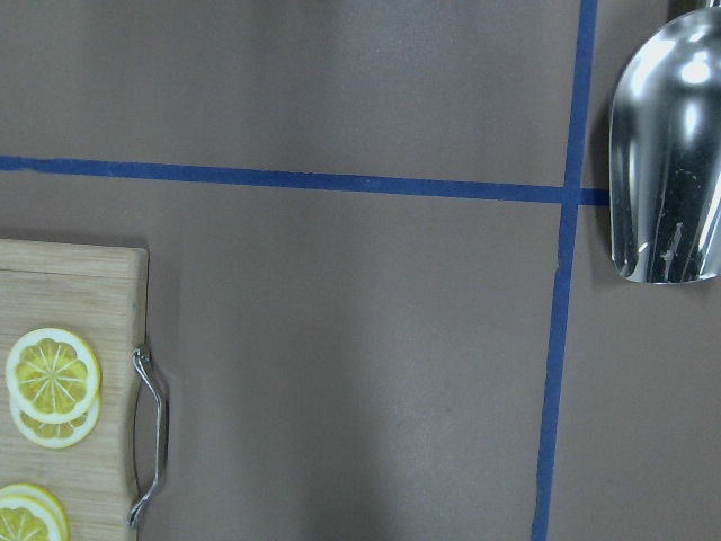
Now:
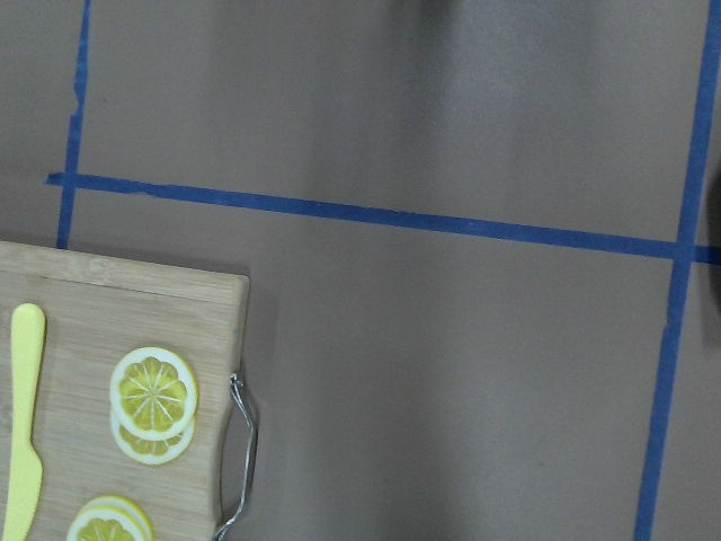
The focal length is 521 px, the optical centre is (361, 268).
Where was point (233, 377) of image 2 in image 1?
[136, 351]
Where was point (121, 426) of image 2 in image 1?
[21, 412]
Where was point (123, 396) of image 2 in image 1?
[20, 381]
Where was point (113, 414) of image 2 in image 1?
[12, 400]
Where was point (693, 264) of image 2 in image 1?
[580, 206]
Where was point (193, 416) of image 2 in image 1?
[97, 395]
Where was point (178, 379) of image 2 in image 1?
[77, 358]
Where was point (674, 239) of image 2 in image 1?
[561, 184]
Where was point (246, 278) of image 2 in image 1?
[142, 251]
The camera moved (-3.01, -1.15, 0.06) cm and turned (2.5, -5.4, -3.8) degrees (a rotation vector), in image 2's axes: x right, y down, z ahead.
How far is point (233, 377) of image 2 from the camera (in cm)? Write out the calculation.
Match in image 1: (136, 351)
Lens distortion: small
Corrected for the turn = (136, 351) rotated by (-2.5, 5.4, 3.8) degrees = (185, 358)
Shift in x = 185 − 233 = -48 px
Pixels from centre = 185 − 361 = -176 px
Depth = (focal length × move right − pixels from centre × move ahead) ÷ shift = (521 × (-3.01) − (-176) × 0.06) ÷ (-48) = (-1568.21 − (-10.56)) ÷ (-48) = -1557.65 ÷ (-48) = 32.5 cm
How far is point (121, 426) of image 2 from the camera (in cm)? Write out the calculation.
Match in image 1: (21, 412)
Lens distortion: small
Corrected for the turn = (21, 412) rotated by (-2.5, 5.4, 3.8) degrees = (75, 408)
Shift in x = 75 − 121 = -46 px
Pixels from centre = 75 − 361 = -286 px
Depth = (focal length × move right − pixels from centre × move ahead) ÷ shift = (521 × (-3.01) − (-286) × 0.06) ÷ (-46) = (-1568.21 − (-17.16)) ÷ (-46) = -1551.05 ÷ (-46) = 33.7 cm
